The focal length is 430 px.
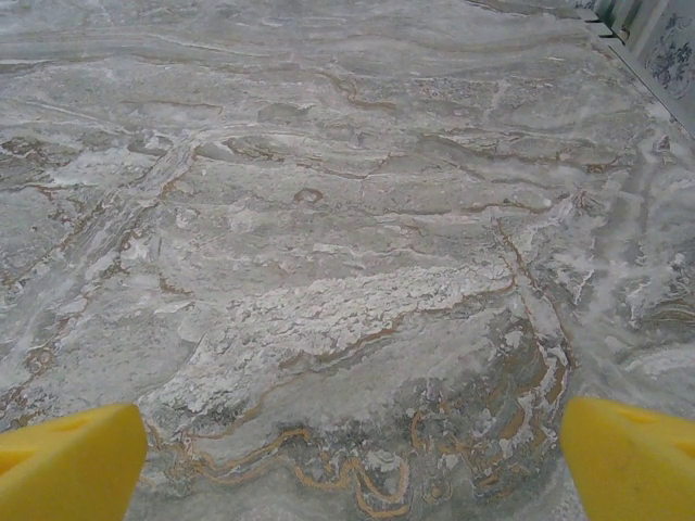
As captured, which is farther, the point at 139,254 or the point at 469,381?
the point at 139,254

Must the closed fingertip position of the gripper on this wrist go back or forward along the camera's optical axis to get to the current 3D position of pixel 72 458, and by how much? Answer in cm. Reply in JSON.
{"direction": "back", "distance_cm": 2.2}

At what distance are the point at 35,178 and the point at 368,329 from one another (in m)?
0.201

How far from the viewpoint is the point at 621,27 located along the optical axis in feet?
1.334

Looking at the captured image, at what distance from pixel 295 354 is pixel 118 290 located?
0.280 feet

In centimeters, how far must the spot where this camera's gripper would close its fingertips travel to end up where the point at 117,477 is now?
4.9

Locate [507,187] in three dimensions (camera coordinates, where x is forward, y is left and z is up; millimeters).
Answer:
(225, -85, 39)

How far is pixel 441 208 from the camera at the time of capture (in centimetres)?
21.6

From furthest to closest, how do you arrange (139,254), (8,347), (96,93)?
(96,93)
(139,254)
(8,347)

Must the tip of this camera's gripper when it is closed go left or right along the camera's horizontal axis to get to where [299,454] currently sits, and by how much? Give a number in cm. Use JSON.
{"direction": "left", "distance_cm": 1.8}

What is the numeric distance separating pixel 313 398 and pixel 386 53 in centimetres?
26.1

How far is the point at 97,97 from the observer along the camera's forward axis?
276 mm

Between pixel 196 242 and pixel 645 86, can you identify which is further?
pixel 645 86

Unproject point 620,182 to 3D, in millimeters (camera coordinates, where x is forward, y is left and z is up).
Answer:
(223, -144, 42)

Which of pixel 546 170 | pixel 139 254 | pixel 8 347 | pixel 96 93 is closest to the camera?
pixel 8 347

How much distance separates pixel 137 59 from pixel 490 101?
0.829 ft

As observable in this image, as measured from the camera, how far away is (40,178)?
0.229 metres

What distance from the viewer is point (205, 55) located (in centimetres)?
31.0

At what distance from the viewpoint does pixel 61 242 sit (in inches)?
7.92

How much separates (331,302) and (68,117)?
0.215 meters

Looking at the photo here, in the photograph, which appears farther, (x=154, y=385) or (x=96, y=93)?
(x=96, y=93)

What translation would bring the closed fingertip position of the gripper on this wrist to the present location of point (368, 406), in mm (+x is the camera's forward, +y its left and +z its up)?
(62, -6, -18)

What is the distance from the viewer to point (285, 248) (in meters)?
0.200

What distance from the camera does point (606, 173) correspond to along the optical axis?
22.7 cm

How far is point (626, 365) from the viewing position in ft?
0.542

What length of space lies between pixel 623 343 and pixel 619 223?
6.8cm

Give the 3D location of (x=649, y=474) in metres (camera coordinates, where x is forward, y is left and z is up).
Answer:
(0.068, -0.049, -0.035)
